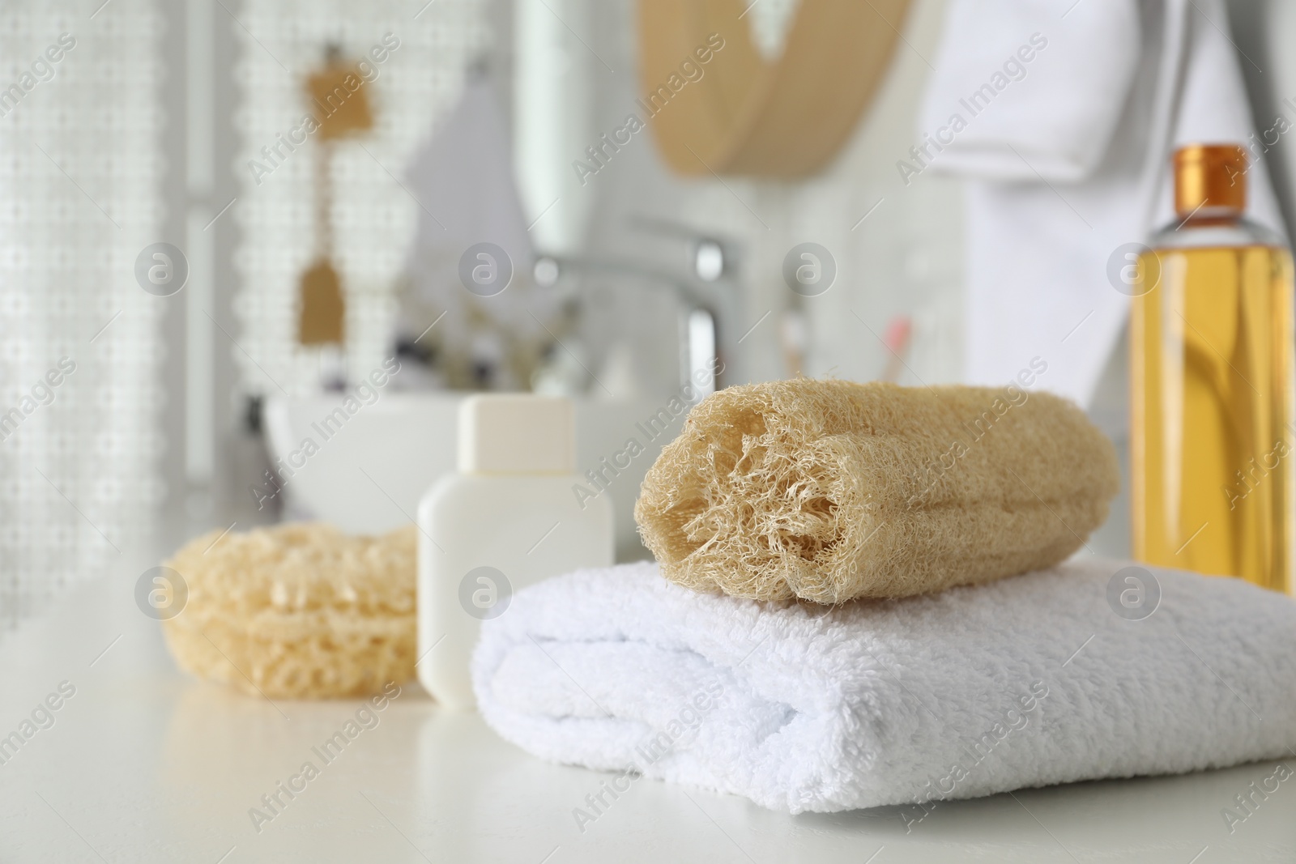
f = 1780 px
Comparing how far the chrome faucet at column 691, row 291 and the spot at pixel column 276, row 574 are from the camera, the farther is the chrome faucet at column 691, row 291.
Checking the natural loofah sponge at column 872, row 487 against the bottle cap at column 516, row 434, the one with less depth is the natural loofah sponge.
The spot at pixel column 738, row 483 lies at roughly 20.4 in from the camera.
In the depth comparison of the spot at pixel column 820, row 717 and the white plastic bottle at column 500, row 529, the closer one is the spot at pixel column 820, row 717.
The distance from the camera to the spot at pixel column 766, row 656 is 20.3 in.
